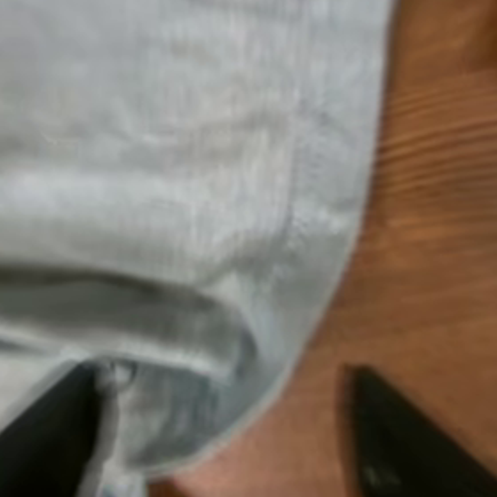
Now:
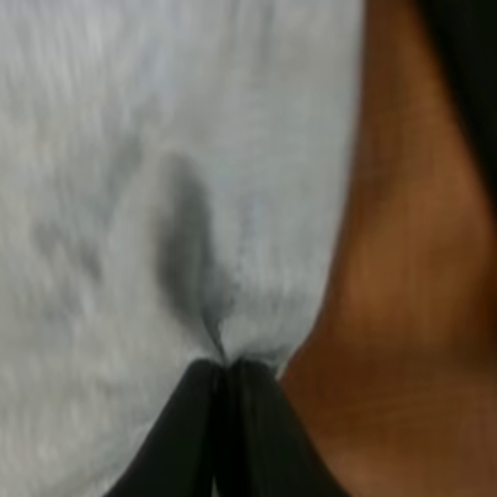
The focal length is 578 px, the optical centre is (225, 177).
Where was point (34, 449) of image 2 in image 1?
[193, 157]
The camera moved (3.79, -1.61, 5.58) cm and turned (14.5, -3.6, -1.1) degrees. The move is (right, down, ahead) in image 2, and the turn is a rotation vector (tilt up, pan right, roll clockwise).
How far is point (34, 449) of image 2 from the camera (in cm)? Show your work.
Same point in image 1: (193, 157)
Lens distortion: small
Without the rotation = (193, 157) rotated by (-14.5, 3.6, 1.1) degrees = (228, 305)
Disparity in x = 228 - 34 = 194 px
Pixels from centre = 228 - 225 = 3 px
Depth = (focal length * move right - pixels from centre * move ahead) / disparity = (578 * 3.79 - 3 * 5.58) / 194 = (2190.62 - 16.74) / 194 = 2173.88 / 194 = 11.2 cm
